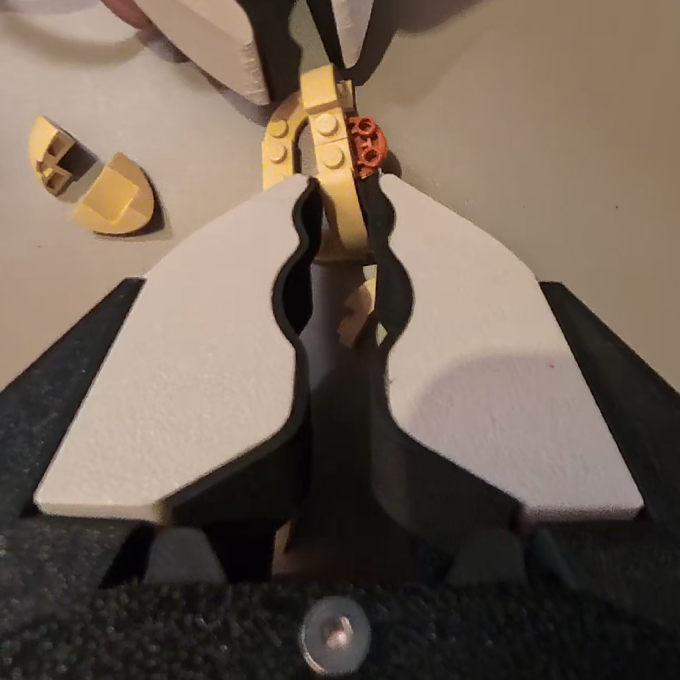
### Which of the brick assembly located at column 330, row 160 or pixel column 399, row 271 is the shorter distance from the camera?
Pixel column 399, row 271

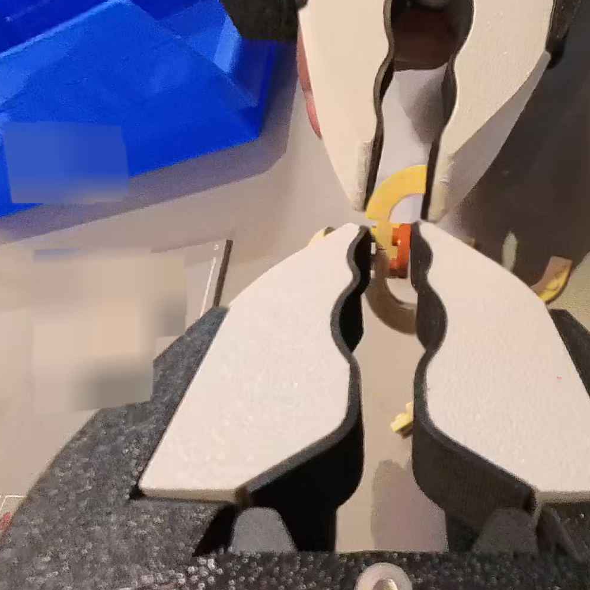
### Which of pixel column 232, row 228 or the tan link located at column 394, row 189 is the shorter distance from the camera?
The tan link located at column 394, row 189

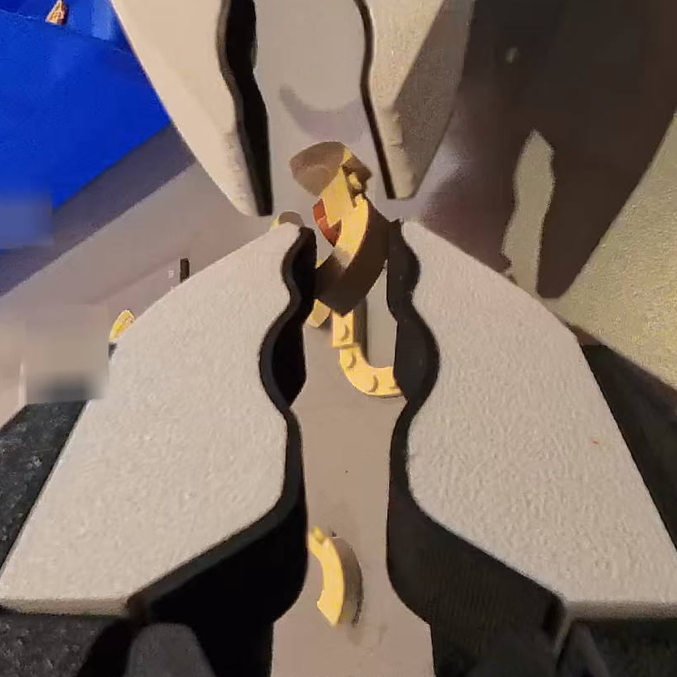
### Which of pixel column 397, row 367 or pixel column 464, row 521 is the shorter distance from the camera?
Pixel column 464, row 521

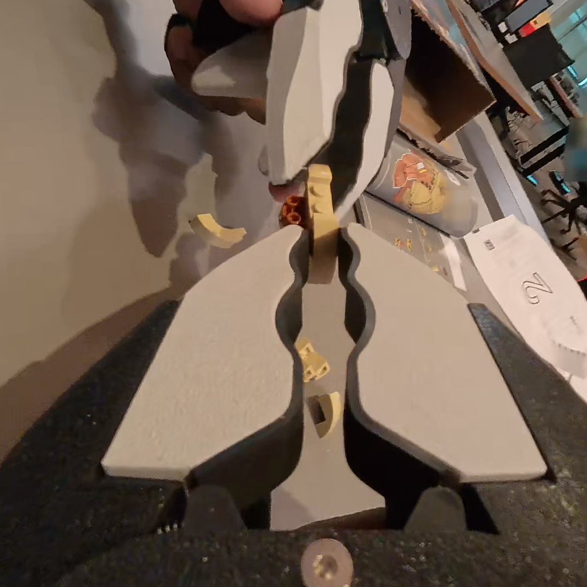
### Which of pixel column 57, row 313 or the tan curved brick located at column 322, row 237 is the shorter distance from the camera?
The tan curved brick located at column 322, row 237

